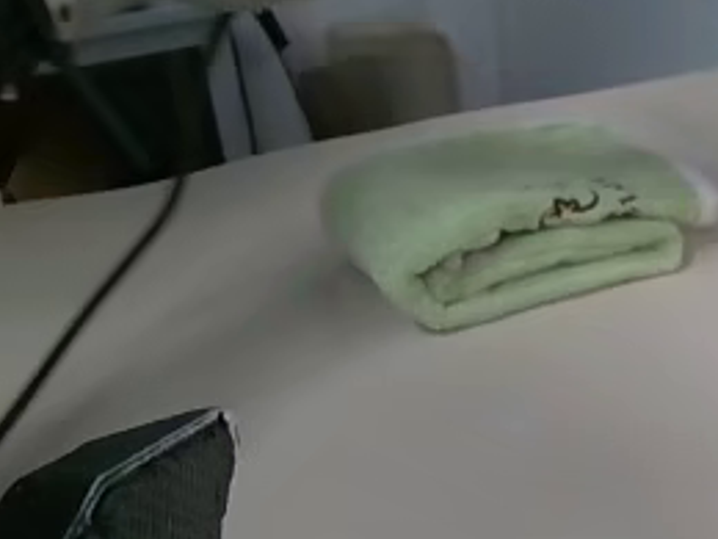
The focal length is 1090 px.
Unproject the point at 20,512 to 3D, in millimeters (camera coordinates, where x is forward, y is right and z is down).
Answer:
(76, -23, 16)

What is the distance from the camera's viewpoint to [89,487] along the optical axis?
3.00 inches

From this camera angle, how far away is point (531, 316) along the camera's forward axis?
1.512 feet

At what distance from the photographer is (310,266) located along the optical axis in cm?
53.7

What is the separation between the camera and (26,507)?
7.6 cm

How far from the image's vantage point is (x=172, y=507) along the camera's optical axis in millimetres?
84

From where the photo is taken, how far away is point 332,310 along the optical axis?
0.49 meters

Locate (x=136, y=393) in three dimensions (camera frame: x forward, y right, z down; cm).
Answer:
(44.8, -8.7, 5.0)

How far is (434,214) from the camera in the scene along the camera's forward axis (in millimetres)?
465

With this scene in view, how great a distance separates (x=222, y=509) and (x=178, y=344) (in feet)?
1.28

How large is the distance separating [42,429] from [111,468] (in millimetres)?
372

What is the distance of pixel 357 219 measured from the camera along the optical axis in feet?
1.58

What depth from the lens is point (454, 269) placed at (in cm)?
44.7

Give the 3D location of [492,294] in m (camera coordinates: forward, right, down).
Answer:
(0.455, 0.057, 0.010)
